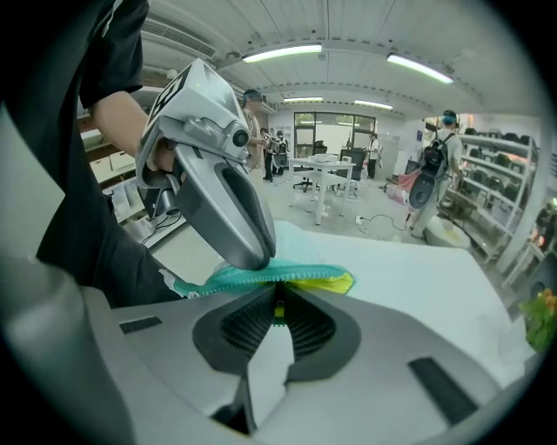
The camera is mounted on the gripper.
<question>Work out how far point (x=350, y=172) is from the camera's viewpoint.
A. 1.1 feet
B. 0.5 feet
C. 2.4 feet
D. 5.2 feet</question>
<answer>D. 5.2 feet</answer>
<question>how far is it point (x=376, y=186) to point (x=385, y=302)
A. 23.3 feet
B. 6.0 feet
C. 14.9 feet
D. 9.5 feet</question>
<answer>C. 14.9 feet</answer>
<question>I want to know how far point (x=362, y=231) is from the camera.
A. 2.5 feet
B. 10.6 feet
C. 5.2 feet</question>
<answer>C. 5.2 feet</answer>
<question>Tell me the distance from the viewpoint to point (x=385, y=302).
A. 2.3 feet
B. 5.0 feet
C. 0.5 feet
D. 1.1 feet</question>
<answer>C. 0.5 feet</answer>
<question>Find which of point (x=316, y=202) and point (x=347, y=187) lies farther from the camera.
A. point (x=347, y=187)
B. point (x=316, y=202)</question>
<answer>B. point (x=316, y=202)</answer>
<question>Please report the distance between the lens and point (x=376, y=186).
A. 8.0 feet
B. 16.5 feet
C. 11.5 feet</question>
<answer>C. 11.5 feet</answer>
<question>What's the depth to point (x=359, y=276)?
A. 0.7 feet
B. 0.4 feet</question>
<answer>A. 0.7 feet</answer>
